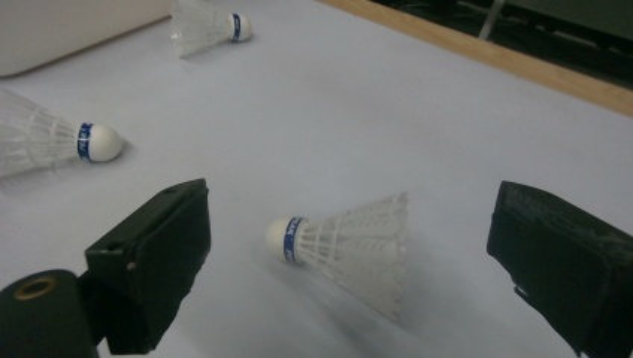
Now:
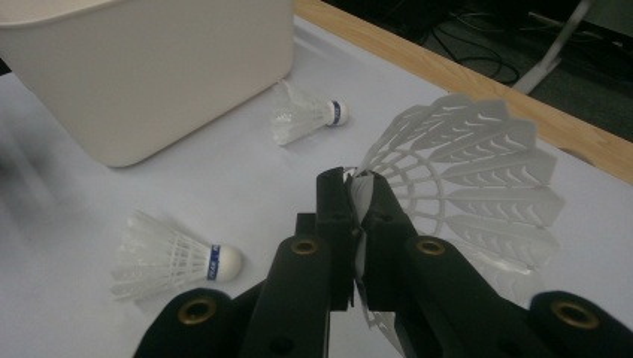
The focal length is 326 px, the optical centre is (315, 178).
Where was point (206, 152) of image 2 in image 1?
[100, 66]
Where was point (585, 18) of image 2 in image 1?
[508, 2]
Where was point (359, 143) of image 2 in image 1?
[261, 55]
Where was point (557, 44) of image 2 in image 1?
[487, 24]
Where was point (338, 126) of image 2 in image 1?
[241, 41]
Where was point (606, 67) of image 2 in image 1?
[532, 47]
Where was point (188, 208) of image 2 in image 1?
[74, 109]
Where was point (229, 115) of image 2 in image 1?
[129, 37]
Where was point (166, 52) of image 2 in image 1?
out of view
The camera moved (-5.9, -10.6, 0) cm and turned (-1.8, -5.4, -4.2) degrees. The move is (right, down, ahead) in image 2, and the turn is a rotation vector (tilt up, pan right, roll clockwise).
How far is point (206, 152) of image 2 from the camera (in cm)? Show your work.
Match in image 1: (100, 66)
Lens distortion: small
Corrected for the turn = (100, 66) rotated by (1.8, 5.4, 4.2) degrees = (148, 47)
Parallax in y = 47 − 152 = -105 px
Pixels from centre = 47 − 178 = -131 px
Depth = (focal length × move down − pixels from centre × move ahead) / parallax = (326 × (-10.6) − (-131) × 0) / (-105) = (-3455.6 − 0) / (-105) = -3455.6 / (-105) = 32.9 cm
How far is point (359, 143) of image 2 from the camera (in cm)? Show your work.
Match in image 1: (261, 55)
Lens distortion: small
Corrected for the turn = (261, 55) rotated by (1.8, 5.4, 4.2) degrees = (301, 42)
Parallax in y = 42 − 143 = -101 px
Pixels from centre = 42 − 178 = -136 px
Depth = (focal length × move down − pixels from centre × move ahead) / parallax = (326 × (-10.6) − (-136) × 0) / (-101) = (-3455.6 − 0) / (-101) = -3455.6 / (-101) = 34.2 cm
